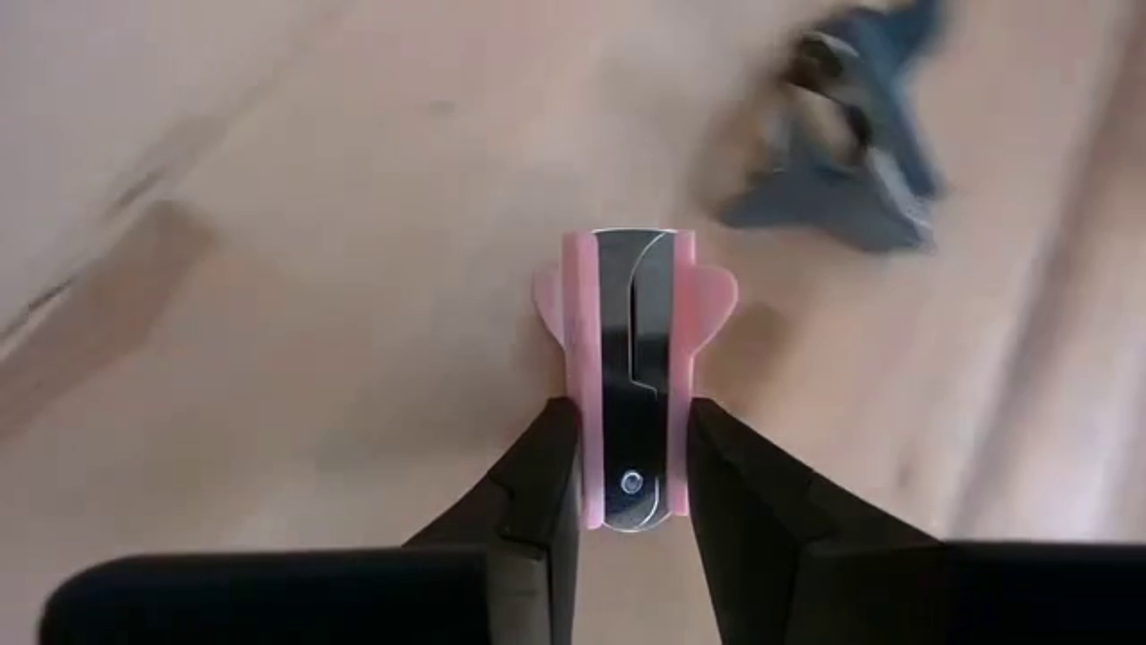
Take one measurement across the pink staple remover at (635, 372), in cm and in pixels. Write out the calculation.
Actual size ≈ 5.4 cm
Opposite edges: (635, 230), (635, 531)
Apparent size = 531 - 230 = 301 px
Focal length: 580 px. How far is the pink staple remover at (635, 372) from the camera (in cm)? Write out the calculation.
Distance from the camera = focal length · actual size / apparent size = 580 · 5.4 / 301 = 10.4 cm
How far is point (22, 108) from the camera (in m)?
0.101
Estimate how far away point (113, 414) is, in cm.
9.6
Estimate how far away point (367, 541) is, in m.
0.103
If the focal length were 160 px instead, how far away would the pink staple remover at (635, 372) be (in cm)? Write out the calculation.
Distance from the camera = focal length · actual size / apparent size = 160 · 5.4 / 301 = 2.9 cm
